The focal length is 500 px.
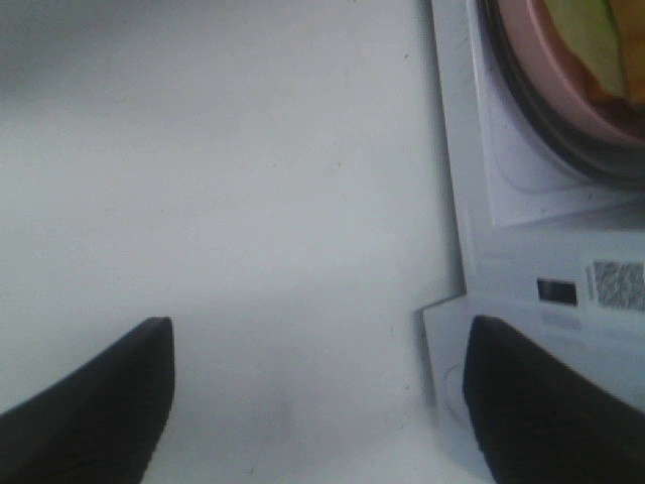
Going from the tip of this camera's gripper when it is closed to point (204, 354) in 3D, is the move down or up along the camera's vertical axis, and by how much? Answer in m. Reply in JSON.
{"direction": "down", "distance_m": 0.036}

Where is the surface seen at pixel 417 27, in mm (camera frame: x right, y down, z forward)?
(59, -121, 316)

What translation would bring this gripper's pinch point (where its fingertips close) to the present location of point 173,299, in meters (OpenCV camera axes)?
(-0.074, 0.007, 0.130)

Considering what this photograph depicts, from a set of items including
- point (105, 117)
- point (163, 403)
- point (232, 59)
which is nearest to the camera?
point (163, 403)

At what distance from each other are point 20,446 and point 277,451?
228mm

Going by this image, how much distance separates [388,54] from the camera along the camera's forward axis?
12.10 inches

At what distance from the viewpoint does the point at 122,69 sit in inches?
9.53

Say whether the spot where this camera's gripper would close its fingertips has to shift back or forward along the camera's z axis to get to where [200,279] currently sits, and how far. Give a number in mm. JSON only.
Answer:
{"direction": "forward", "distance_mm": 136}

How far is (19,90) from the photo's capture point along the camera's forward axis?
0.223 m

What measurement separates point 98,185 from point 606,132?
263 millimetres

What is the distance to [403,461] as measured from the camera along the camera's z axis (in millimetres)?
311

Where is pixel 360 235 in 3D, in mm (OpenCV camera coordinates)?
(22, 8, 298)

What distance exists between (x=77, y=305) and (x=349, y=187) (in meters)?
0.154

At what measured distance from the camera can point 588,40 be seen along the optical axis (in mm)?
263

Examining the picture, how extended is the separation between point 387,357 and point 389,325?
1.9 centimetres

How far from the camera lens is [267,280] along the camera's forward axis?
10.72 inches

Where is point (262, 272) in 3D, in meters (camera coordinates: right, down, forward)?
(-0.033, 0.027, 0.271)

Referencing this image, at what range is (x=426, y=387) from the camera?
1.048ft

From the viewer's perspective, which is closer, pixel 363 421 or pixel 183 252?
pixel 183 252

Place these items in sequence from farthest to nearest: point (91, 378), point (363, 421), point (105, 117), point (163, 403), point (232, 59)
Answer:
point (363, 421)
point (232, 59)
point (105, 117)
point (163, 403)
point (91, 378)

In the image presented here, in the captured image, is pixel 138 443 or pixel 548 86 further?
pixel 548 86

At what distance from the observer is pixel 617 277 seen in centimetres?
19.0

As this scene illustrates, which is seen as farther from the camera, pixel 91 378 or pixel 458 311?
pixel 458 311

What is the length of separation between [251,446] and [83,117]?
185mm

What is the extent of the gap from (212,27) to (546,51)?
17.1 cm

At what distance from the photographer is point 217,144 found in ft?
0.855

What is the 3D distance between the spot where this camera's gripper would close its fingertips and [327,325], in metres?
0.170
